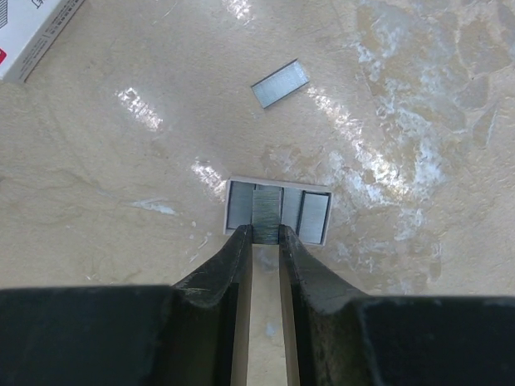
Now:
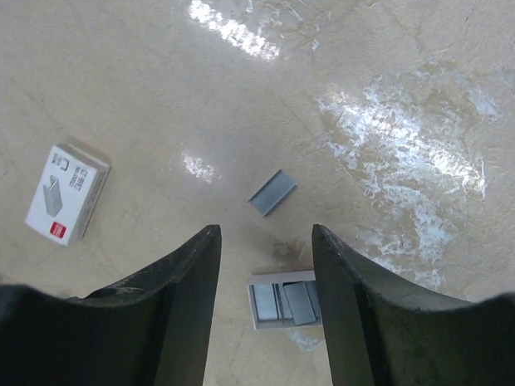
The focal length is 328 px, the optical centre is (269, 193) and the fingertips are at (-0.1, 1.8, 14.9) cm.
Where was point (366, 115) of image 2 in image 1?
[404, 25]
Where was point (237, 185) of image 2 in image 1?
[242, 65]
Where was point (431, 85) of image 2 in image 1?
[476, 11]
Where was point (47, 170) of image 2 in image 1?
out of view
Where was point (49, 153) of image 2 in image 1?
out of view
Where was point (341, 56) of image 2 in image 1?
out of view
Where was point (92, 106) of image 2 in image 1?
out of view
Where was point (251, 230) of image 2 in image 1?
[244, 122]
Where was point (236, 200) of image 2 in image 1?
[236, 83]
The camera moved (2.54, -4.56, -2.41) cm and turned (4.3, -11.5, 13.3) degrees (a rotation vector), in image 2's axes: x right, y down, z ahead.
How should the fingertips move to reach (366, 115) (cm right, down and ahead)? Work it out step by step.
Match in image 1: (404, 25)
Lens distortion: small
Without the rotation = (404, 25) rotated by (-4.3, 11.5, -13.3) degrees = (437, 5)
Shift in y = 5 − 115 = -110 px
Pixels from centre = 5 − 193 = -188 px
Depth = (focal length × move down − pixels from centre × move ahead) / shift = (328 × (-4.56) − (-188) × (-2.41)) / (-110) = (-1495.68 − 453.08) / (-110) = -1948.76 / (-110) = 17.7 cm
Right of the camera = (x − centre x) × depth / focal length = (366 − 269) × 17.7 / 328 = 5.2 cm
Down from the camera = (y − centre y) × depth / focal length = (115 − 193) × 17.7 / 328 = -4.2 cm
From the fingertips = (right, down, depth) − fingertips = (5.2, -4.2, 17.7) − (-0.1, 1.8, 14.9) = (5.3, -6.0, 2.8) cm
Would closing now pinch that exact spot? no
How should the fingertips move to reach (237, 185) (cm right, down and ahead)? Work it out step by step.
Match in image 1: (242, 65)
Lens distortion: small
Without the rotation = (242, 65) rotated by (-4.3, 11.5, -13.3) degrees = (282, 95)
Shift in y = 95 − 185 = -90 px
Pixels from centre = 95 − 193 = -98 px
Depth = (focal length × move down − pixels from centre × move ahead) / shift = (328 × (-4.56) − (-98) × (-2.41)) / (-90) = (-1495.68 − 236.18) / (-90) = -1731.86 / (-90) = 19.2 cm
Right of the camera = (x − centre x) × depth / focal length = (237 − 269) × 19.2 / 328 = -1.9 cm
Down from the camera = (y − centre y) × depth / focal length = (185 − 193) × 19.2 / 328 = -0.5 cm
From the fingertips = (right, down, depth) − fingertips = (-1.9, -0.5, 19.2) − (-0.1, 1.8, 14.9) = (-1.8, -2.3, 4.3) cm
Would closing now pinch that exact spot? no
